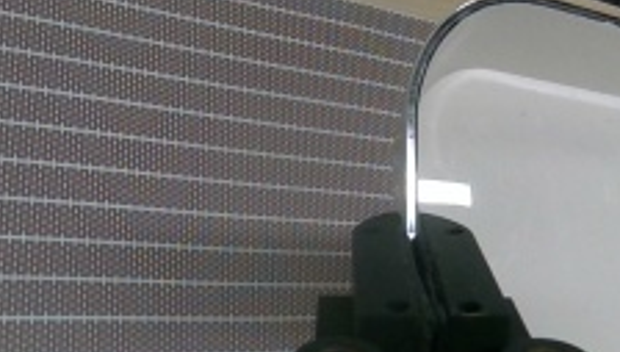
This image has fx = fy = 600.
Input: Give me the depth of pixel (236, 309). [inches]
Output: About 8.6 in.
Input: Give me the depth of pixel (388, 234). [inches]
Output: About 4.3 in.
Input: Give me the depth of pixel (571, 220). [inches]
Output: About 7.0 in.
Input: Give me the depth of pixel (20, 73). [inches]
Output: About 8.3 in.
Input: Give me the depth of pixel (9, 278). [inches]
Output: About 7.6 in.
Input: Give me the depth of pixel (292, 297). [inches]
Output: About 9.0 in.
